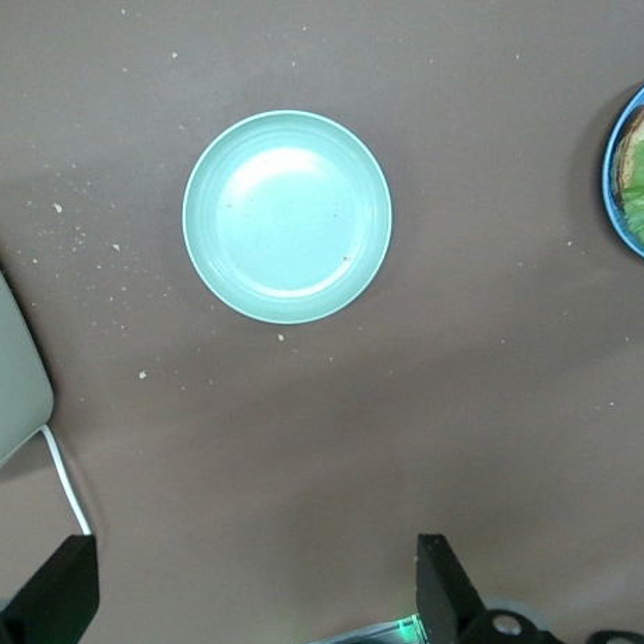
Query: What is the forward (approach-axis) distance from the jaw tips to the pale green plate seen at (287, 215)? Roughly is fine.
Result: ~0.38 m
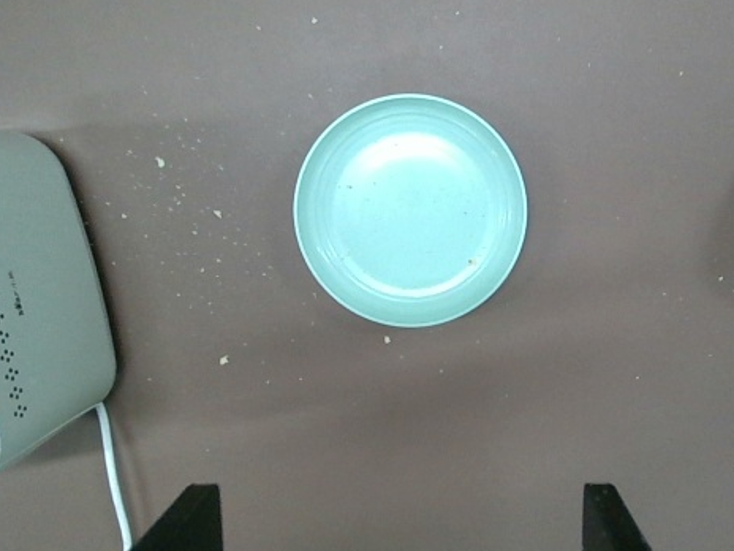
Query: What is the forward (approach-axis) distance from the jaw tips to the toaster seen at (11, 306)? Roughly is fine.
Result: ~0.25 m
